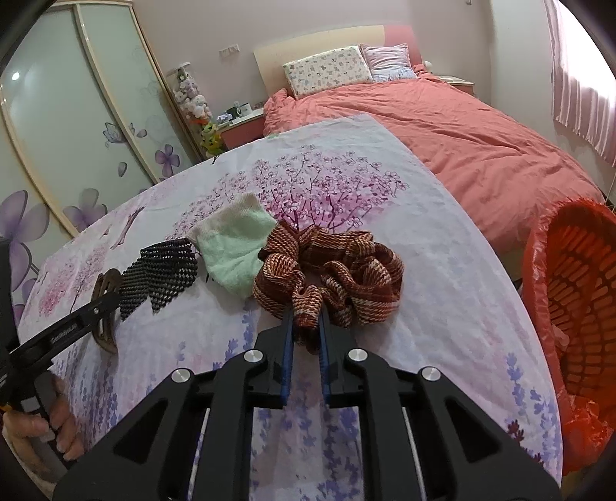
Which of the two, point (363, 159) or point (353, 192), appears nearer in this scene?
point (353, 192)

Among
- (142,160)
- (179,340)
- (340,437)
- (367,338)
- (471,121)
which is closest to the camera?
(340,437)

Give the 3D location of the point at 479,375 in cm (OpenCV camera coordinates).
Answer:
(8.6, 6.2, 8.3)

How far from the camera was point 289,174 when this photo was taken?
25.4 centimetres

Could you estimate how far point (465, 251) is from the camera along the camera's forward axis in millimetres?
133

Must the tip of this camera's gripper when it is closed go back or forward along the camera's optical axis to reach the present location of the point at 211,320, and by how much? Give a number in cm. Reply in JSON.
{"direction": "forward", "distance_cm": 2.2}

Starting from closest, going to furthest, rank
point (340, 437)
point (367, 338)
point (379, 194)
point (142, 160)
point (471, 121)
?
1. point (340, 437)
2. point (367, 338)
3. point (379, 194)
4. point (471, 121)
5. point (142, 160)

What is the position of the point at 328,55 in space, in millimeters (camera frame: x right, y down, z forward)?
(164, -1576, 1422)

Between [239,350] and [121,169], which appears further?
[121,169]

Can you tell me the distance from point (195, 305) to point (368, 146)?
24.8 cm

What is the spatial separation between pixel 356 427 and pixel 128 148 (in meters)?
1.786

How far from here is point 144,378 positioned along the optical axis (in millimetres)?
128

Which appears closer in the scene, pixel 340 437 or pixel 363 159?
pixel 340 437

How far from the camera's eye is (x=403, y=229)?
0.525 feet

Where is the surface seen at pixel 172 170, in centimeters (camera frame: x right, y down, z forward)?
(-110.3, -66.3, 162.8)

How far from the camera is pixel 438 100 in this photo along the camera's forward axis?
1.055 meters

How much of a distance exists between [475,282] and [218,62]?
234.3 cm

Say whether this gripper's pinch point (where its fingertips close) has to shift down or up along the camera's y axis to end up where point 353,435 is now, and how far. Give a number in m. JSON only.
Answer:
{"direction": "down", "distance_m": 0.050}

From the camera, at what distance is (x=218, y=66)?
1511 millimetres

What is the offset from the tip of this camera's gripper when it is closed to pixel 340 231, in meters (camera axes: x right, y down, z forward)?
(0.023, -0.052, 0.046)

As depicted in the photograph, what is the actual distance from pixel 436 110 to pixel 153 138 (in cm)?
190.9

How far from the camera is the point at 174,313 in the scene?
16.4 cm

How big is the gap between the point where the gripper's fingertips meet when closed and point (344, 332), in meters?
0.044

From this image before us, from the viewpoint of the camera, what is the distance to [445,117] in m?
0.868

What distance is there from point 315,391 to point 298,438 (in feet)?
0.090

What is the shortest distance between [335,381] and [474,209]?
576 millimetres

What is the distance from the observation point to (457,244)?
0.138 meters
